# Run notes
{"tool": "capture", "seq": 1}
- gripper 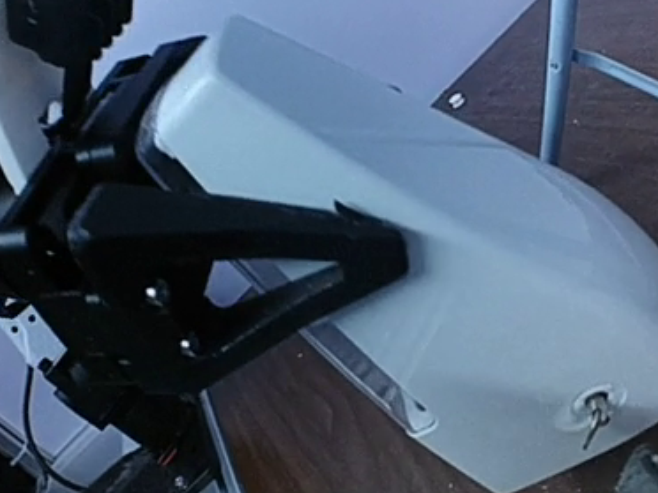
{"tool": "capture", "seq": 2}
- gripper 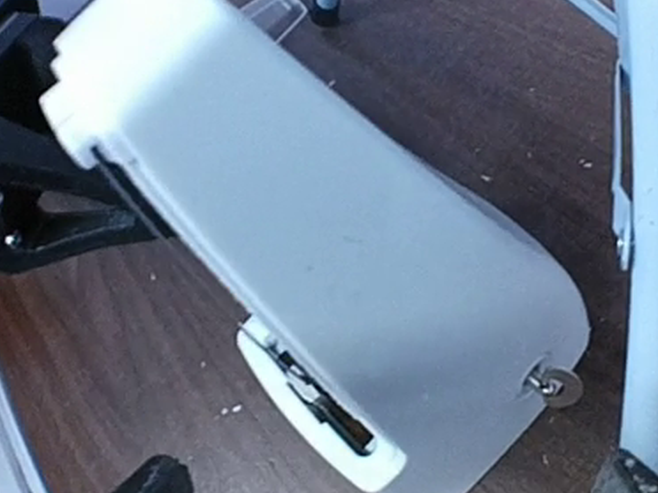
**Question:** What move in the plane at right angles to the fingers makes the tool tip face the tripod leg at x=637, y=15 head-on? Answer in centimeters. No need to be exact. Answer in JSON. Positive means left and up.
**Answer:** {"left_cm": -4, "up_cm": 7}

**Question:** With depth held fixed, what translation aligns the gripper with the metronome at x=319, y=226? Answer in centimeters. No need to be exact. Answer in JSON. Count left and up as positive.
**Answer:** {"left_cm": 1, "up_cm": 3}

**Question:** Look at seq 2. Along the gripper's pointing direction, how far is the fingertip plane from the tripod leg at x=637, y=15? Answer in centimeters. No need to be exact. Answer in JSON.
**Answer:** {"estimate_cm": 4}

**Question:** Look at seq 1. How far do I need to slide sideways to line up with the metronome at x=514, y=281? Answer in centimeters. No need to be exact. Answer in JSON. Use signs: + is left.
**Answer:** {"left_cm": -3}

